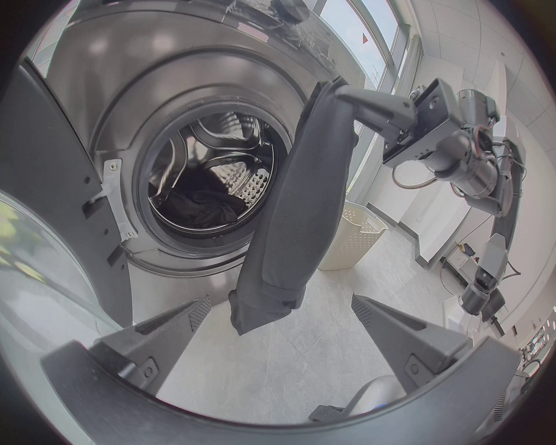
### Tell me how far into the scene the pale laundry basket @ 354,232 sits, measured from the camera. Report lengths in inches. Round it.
26 in

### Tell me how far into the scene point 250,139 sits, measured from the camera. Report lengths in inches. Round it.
21 in

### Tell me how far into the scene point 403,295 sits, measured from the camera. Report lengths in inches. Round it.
33 in

